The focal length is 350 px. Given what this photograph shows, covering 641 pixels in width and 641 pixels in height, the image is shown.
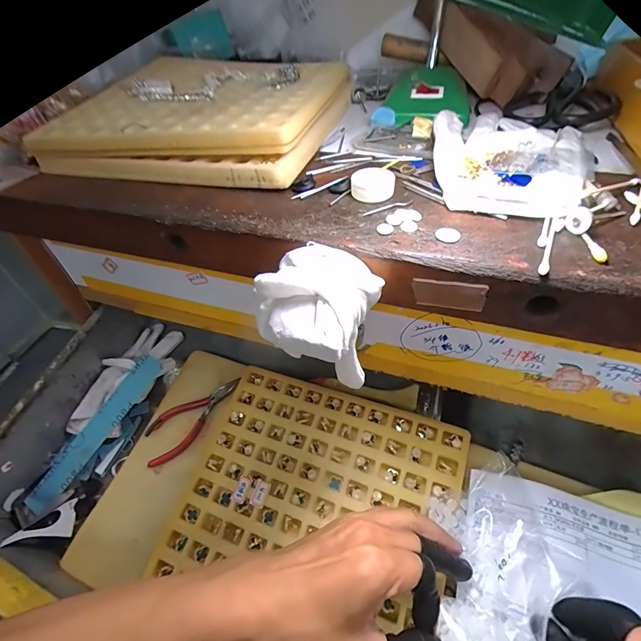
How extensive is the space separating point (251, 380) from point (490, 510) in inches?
10.85

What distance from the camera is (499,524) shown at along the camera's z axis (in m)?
0.306

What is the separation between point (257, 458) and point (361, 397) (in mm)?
130

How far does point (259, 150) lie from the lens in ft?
0.887

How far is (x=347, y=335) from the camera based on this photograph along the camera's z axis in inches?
7.97

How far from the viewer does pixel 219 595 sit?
0.229 metres

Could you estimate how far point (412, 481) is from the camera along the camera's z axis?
337 millimetres

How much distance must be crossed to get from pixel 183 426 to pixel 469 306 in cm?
34.9

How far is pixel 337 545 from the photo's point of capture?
244 millimetres

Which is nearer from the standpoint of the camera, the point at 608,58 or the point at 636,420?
the point at 636,420

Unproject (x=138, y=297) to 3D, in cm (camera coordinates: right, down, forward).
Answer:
(-19.9, -2.6, 38.4)

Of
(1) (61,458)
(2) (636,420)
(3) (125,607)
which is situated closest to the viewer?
(3) (125,607)

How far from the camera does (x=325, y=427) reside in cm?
38.0

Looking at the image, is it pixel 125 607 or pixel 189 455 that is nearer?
pixel 125 607

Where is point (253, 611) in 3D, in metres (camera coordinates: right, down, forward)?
(-0.042, 0.184, 0.222)

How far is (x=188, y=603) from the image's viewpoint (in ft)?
0.745

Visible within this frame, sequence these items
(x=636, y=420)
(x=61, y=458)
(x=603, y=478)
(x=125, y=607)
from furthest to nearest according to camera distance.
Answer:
(x=61, y=458) → (x=603, y=478) → (x=636, y=420) → (x=125, y=607)

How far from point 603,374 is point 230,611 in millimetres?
296

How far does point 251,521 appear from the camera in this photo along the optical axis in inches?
13.49

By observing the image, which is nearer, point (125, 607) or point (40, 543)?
point (125, 607)

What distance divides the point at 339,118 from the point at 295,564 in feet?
1.379

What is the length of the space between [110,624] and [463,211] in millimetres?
355

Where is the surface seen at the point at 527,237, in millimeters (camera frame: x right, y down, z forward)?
(130, -52, 219)
